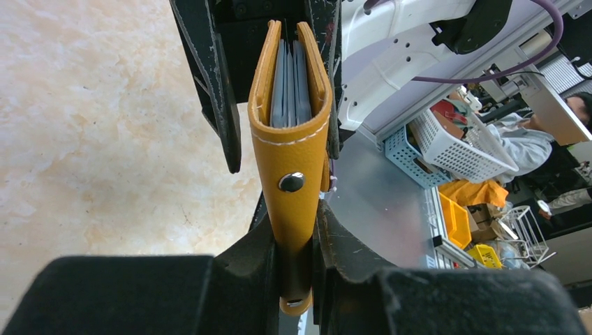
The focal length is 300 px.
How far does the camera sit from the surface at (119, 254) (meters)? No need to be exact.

0.35 meters

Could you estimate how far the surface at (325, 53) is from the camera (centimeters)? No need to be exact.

15 centimeters

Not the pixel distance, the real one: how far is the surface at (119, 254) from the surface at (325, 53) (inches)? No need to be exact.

13 inches

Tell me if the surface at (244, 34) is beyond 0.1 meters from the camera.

yep

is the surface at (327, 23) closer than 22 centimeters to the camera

yep

